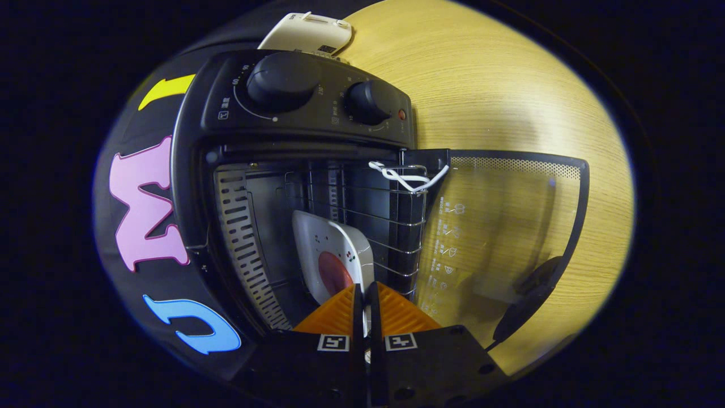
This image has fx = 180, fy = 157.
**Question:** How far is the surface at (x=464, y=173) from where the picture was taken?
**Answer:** 13.6 centimetres

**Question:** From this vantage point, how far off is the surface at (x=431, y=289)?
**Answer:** 16.0 centimetres

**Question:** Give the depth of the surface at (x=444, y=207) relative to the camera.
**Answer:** 14.8 centimetres

